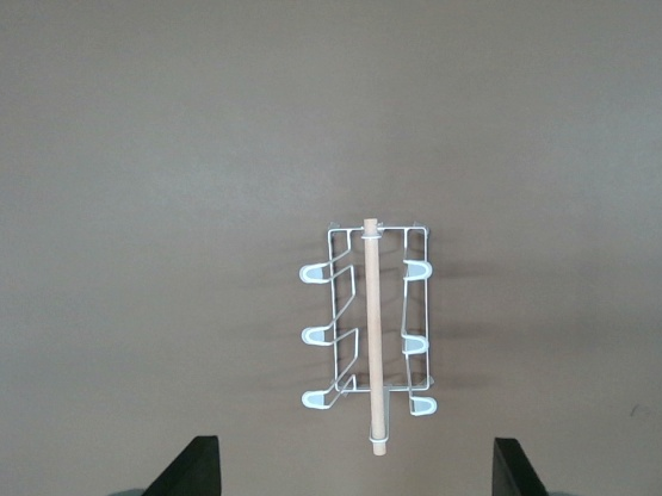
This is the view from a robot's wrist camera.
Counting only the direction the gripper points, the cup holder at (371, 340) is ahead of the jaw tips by 310 millimeters.
